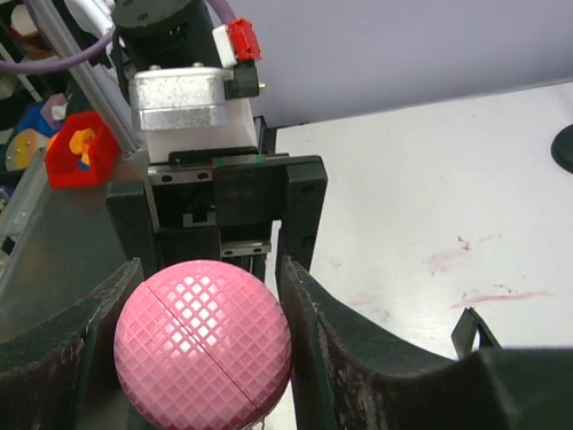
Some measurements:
[request] How distant is the pink microphone from the gripper fingertips? Give it in cm.
[reply] Around 4.9 centimeters.
